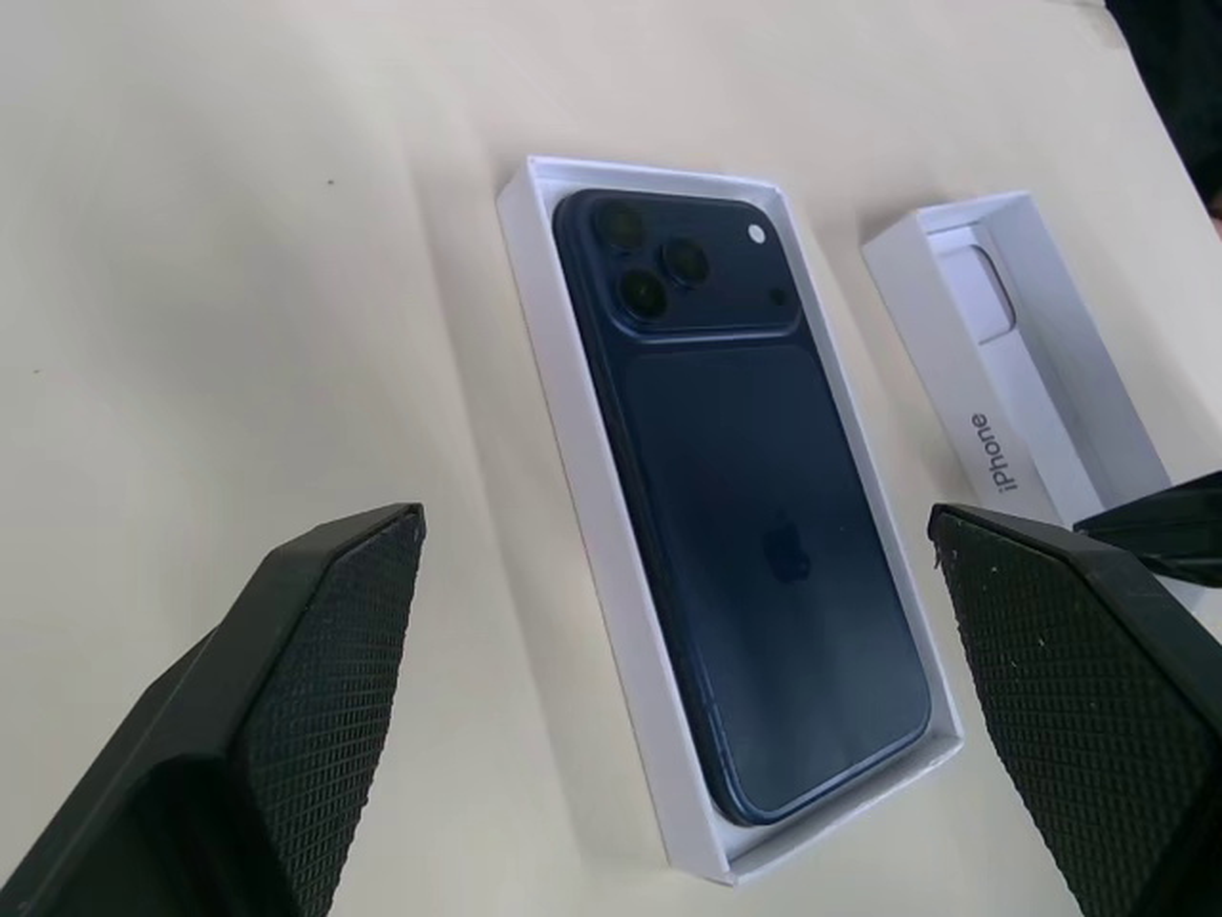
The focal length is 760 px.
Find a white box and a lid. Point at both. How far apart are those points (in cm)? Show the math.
White box: pixel (568, 404), depth: about 17.6 cm
Lid: pixel (1032, 363), depth: about 30.1 cm
Difference in the image plane: about 18.1 cm
Depth difference = 30.1 - 17.6 = 12.5 cm
Straight-line distance = sqrt(difference in the image plane^2 + depth difference^2) = sqrt(18.1^2 + 12.5^2) = 22.0 cm
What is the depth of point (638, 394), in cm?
17.5
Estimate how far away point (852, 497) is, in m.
0.206
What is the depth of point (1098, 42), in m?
0.467
